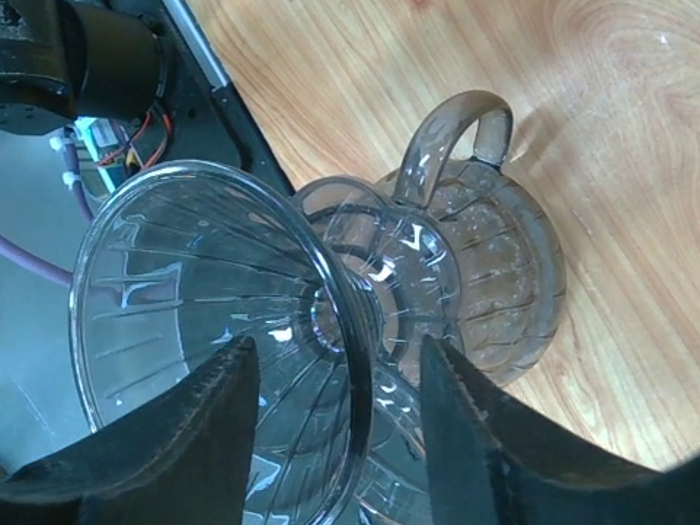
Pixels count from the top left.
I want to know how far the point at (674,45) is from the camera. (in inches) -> 9.6 in
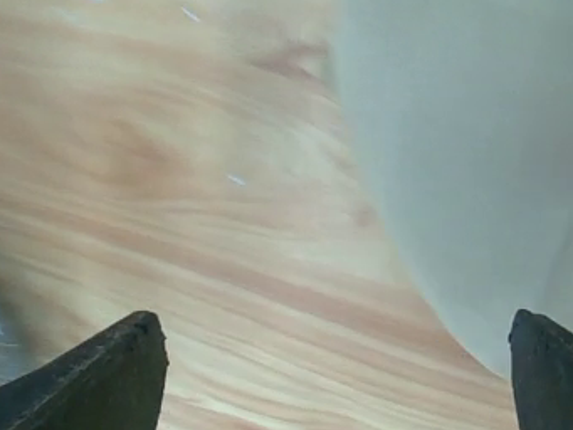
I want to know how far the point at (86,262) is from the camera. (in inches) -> 10.9 in
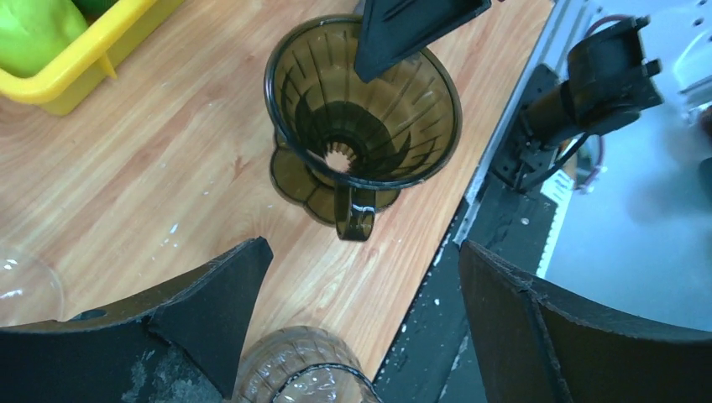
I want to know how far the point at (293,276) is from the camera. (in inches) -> 12.4 in
